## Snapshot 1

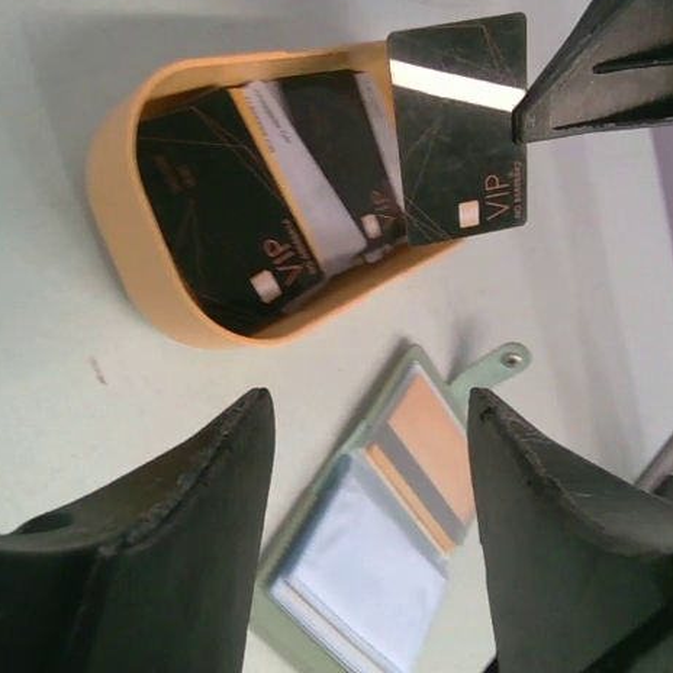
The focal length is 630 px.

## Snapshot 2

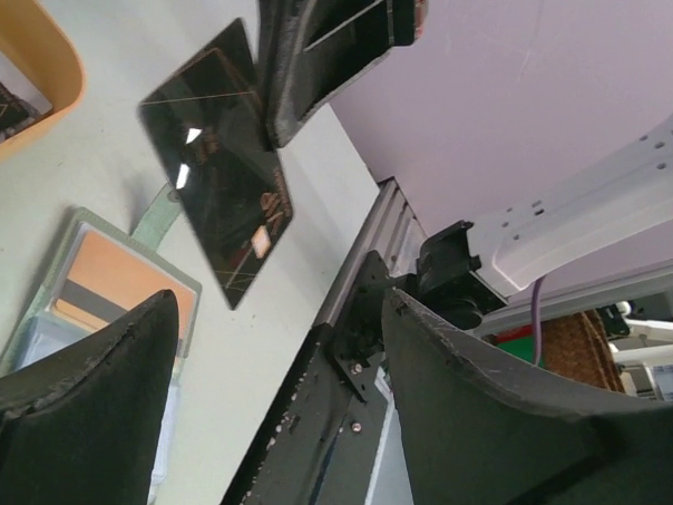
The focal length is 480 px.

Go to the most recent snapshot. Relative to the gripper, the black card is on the left.
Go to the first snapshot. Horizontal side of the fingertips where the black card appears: right
